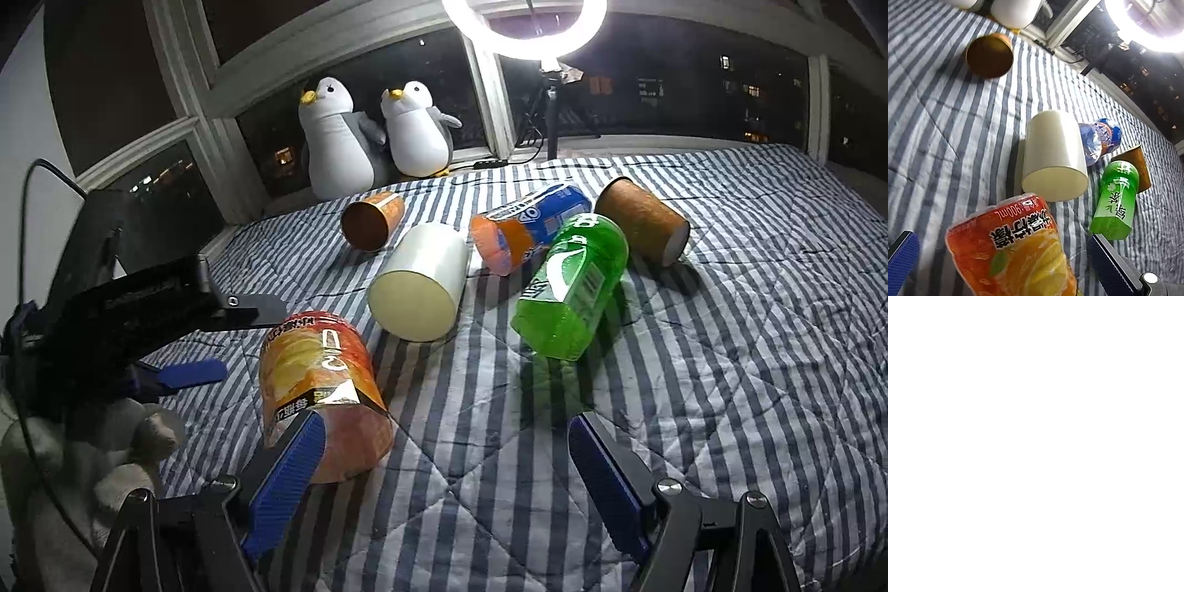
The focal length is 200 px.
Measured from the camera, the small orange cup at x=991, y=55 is 0.29 meters away.
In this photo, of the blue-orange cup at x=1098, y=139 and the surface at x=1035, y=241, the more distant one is the blue-orange cup at x=1098, y=139.
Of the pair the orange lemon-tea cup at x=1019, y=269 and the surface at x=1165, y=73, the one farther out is the surface at x=1165, y=73.
